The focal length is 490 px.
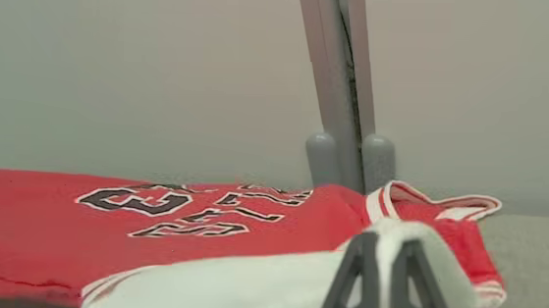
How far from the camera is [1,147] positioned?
0.82m

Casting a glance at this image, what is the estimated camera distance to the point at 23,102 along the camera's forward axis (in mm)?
745

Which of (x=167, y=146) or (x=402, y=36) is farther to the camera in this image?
(x=167, y=146)

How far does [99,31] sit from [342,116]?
294 mm

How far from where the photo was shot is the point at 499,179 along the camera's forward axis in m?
0.53

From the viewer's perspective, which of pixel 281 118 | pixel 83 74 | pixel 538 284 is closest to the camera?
pixel 538 284

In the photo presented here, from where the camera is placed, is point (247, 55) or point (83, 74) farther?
point (83, 74)

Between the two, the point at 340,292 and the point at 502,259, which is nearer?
the point at 340,292

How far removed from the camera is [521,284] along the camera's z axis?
219mm

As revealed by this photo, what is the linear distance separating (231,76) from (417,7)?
230 mm

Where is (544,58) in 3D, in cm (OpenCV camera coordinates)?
(26.1, -9.8, 44.0)

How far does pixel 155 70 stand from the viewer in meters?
0.63

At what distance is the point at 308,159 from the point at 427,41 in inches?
8.08

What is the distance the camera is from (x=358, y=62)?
52.7cm

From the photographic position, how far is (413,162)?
1.863 feet

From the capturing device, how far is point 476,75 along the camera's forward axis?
0.48 m

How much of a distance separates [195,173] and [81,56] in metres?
0.19

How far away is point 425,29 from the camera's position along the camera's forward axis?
47.7cm

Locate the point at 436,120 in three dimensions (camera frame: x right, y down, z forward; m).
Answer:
(0.179, -0.041, 0.525)

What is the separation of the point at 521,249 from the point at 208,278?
0.18 m

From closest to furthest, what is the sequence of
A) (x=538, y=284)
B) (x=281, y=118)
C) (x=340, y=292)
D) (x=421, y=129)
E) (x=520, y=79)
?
(x=340, y=292) < (x=538, y=284) < (x=520, y=79) < (x=421, y=129) < (x=281, y=118)

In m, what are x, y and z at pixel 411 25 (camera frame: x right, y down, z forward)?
(0.135, -0.130, 0.480)

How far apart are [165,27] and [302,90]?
0.16 meters
